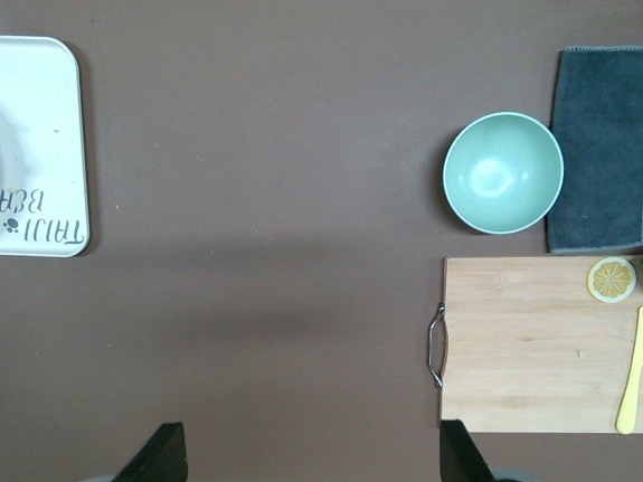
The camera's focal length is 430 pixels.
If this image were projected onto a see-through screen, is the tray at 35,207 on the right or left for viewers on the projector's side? left
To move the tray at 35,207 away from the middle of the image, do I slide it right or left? left
